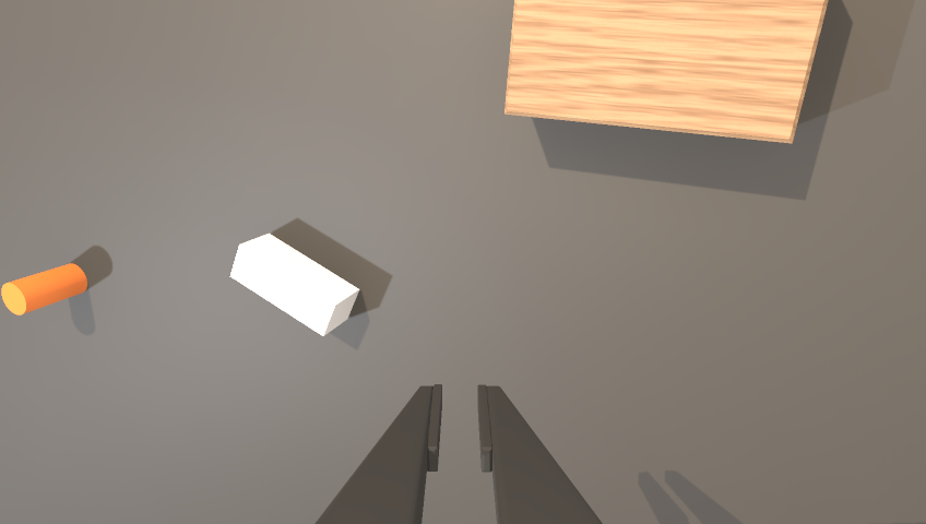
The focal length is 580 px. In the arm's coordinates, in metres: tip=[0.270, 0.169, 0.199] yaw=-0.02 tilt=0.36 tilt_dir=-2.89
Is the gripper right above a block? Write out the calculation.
Block: pixel (665, 63)
Going straight down, the gripper lands at: (572, 236)
Gap right in the picture ≈ 0.032 m
Gap up in the picture ≈ 0.069 m
Picture right, in the arm's axes = (cos(yaw), sin(yaw)) = (cos(-0.02), sin(-0.02)) = (1.000, -0.020)
Picture up, in the arm's axes = (-sin(yaw), cos(yaw)) = (0.020, 1.000)
Move = gap right × picture right + gap up × picture up = 0.032 × (1.000, -0.020) + 0.069 × (0.020, 1.000) = (0.033, 0.068) m
Target = tip + move = (0.270, 0.169) + (0.033, 0.068) = (0.303, 0.237) m
Distance to move = √(0.033² + 0.068²) = 0.076 m
Lined up (within 0.02 m)? 0.076 ≥ 0.02, so no
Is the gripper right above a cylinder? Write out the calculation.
Cylinder: pixel (44, 288)
Going straight down, the gripper lands at: (572, 236)
Gap right in the picture ≈ -0.295 m
Gap up in the picture ≈ -0.054 m
Picture right, in the arm's axes = (cos(yaw), sin(yaw)) = (cos(-0.02), sin(-0.02)) = (1.000, -0.020)
Picture up, in the arm's axes = (-sin(yaw), cos(yaw)) = (0.020, 1.000)
Move = gap right × picture right + gap up × picture up = -0.295 × (1.000, -0.020) + (-0.054) × (0.020, 1.000) = (-0.296, -0.048) m
Target = tip + move = (0.270, 0.169) + (-0.296, -0.048) = (-0.026, 0.121) m
Distance to move = √((-0.296)² + (-0.048)²) = 0.300 m
Lined up (within 0.02 m)? 0.300 ≥ 0.02, so no
